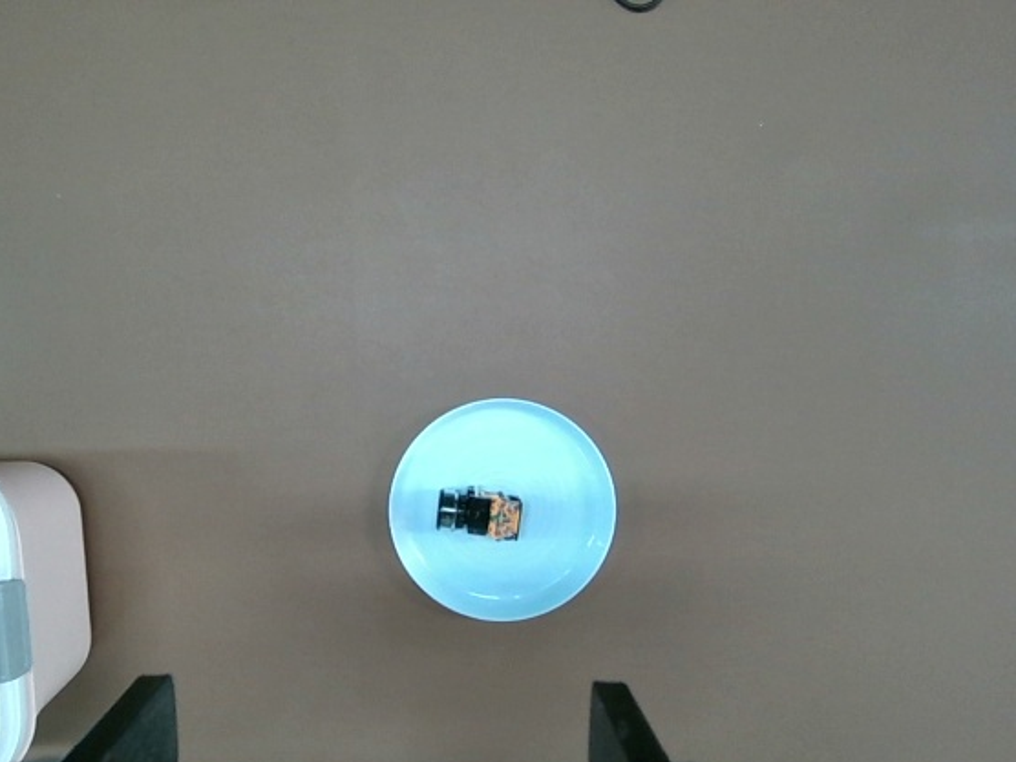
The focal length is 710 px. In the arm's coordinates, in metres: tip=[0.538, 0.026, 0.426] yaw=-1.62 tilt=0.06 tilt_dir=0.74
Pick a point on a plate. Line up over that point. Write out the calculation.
Plate: pixel (510, 446)
Where the gripper would land: (440, 475)
Offset right in the image ≈ 0.059 m
Offset up in the image ≈ 0.024 m
Image right, in the arm's axes = (cos(yaw), sin(yaw)) = (cos(-1.62), sin(-1.62)) = (-0.049, -0.999)
Image up, in the arm's axes = (-sin(yaw), cos(yaw)) = (0.999, -0.049)
Move = offset right × image right + offset up × image up = 0.059 × (-0.049, -0.999) + 0.024 × (0.999, -0.049) = (0.021, -0.060) m
New position = tip + move = (0.538, 0.026) + (0.021, -0.060) = (0.559, -0.034) m
Length of the move = √(0.021² + (-0.060)²) = 0.064 m
Lined up before the move (within 0.02 m)? 0.064 ≥ 0.02, so no
